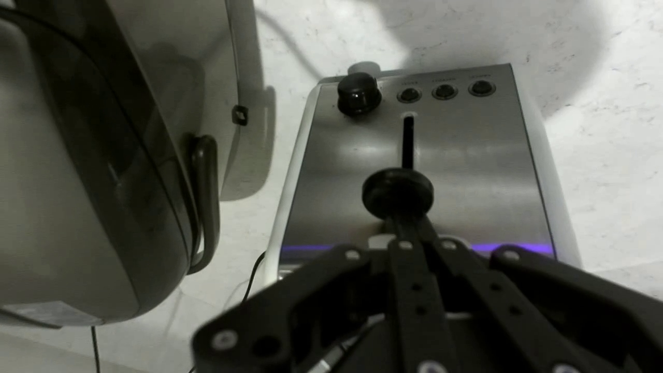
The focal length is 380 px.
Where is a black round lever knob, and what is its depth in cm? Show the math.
Location: (398, 191)
Endpoints: (362, 191), (433, 199)
Size in the image = sqrt((433 - 362)^2 + (199 - 191)^2) = 71 px
Actual size: about 3.2 cm
Distance = focal length * actual size / size in the image = 380 * 3.2 / 71 = 17.1 cm
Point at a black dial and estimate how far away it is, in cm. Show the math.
Location: (358, 94)
Endpoints: (353, 73), (362, 114)
Size in the image = sqrt((362 - 353)^2 + (114 - 73)^2) = 42 px
Actual size: about 2.8 cm
Distance = focal length * actual size / size in the image = 380 * 2.8 / 42 = 25.3 cm
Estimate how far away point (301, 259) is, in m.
0.191
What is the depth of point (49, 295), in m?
0.175
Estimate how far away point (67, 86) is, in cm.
12.1
